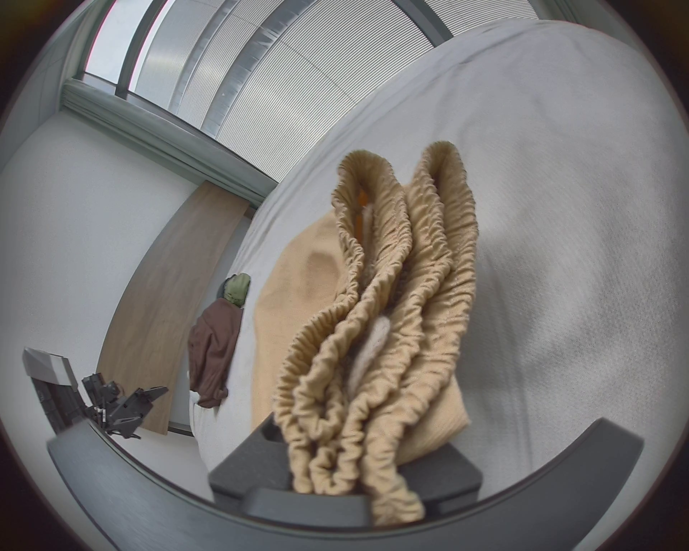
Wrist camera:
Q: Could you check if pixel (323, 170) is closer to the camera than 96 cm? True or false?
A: true
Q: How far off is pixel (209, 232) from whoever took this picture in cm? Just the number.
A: 98.3
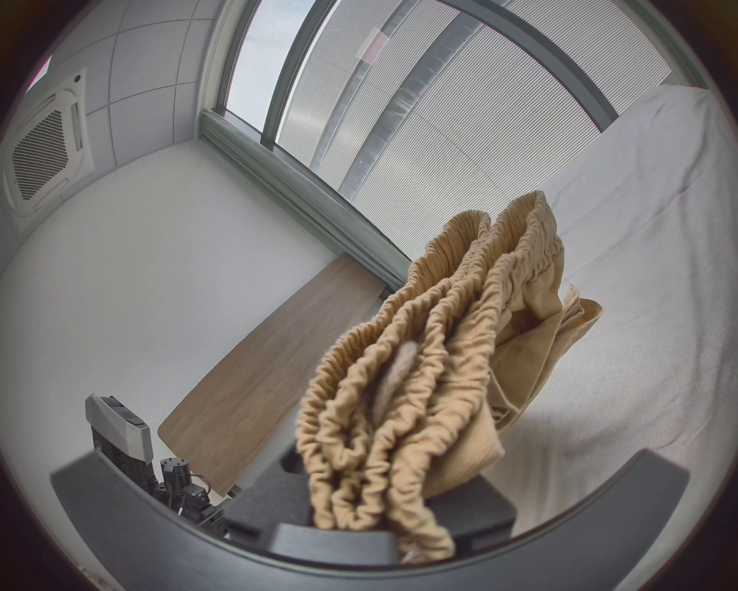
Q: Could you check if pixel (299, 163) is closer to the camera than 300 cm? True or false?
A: true
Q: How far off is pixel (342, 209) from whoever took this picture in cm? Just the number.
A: 122.9
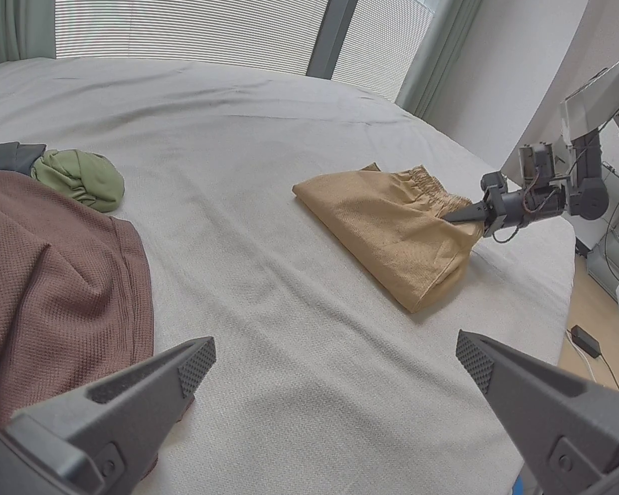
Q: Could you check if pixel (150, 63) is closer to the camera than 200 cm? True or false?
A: true
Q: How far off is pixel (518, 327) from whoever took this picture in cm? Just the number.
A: 32.2
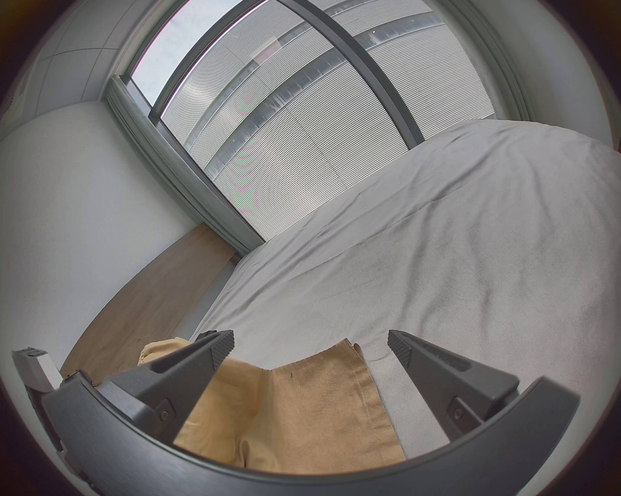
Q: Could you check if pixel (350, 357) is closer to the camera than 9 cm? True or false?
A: false
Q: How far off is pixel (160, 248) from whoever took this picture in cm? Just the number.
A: 94.4
